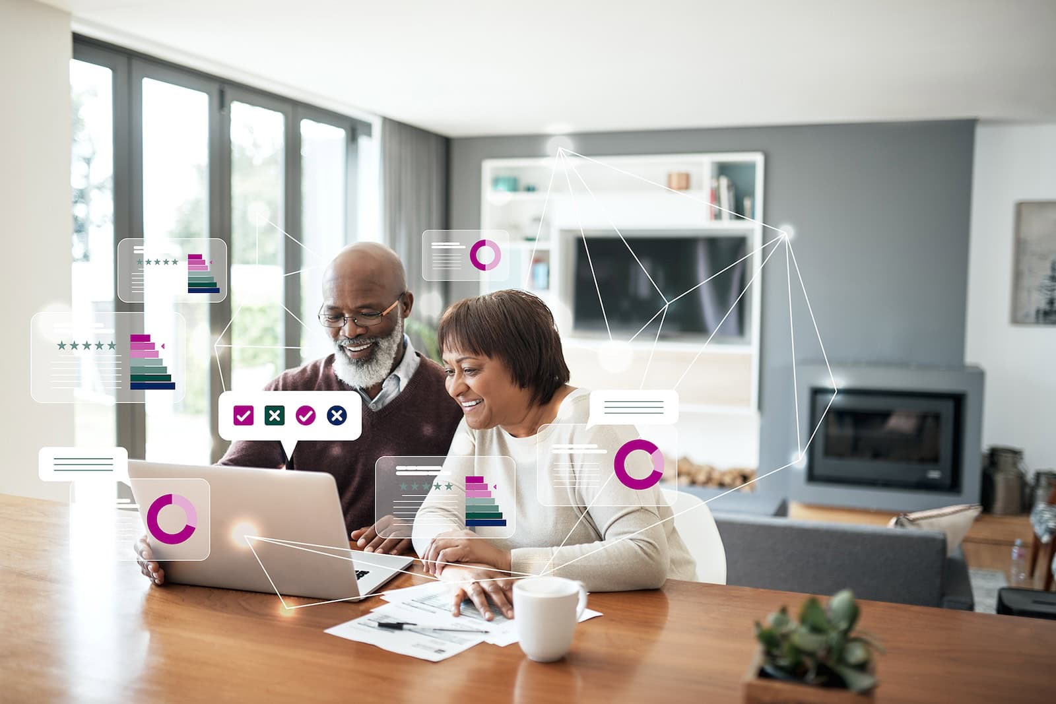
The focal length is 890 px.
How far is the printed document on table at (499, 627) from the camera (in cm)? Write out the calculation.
Edge pixels: (400, 588), (586, 620)
Physical size ≈ 28.4 cm
Size in pixels = √((586 - 400)² + (620 - 588)²) = 189 px
Depth = focal length × physical size / size in pixels = 890 × 28.4 / 189 = 133.7 cm
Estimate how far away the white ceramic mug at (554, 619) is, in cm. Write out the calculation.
Edge pixels: (549, 576), (549, 662)
Physical size ≈ 11.1 cm
Size in pixels = 662 - 576 = 86 px
Depth = focal length × physical size / size in pixels = 890 × 11.1 / 86 = 114.9 cm
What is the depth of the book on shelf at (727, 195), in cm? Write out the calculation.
Edge pixels: (725, 175), (728, 220)
Physical size ≈ 27.3 cm
Size in pixels = √((728 - 725)² + (220 - 175)²) = 45 px
Depth = focal length × physical size / size in pixels = 890 × 27.3 / 45 = 539.9 cm
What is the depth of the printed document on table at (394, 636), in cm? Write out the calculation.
Edge pixels: (325, 631), (485, 637)
Physical size ≈ 22.2 cm
Size in pixels = √((485 - 325)² + (637 - 631)²) = 160 px
Depth = focal length × physical size / size in pixels = 890 × 22.2 / 160 = 123.5 cm
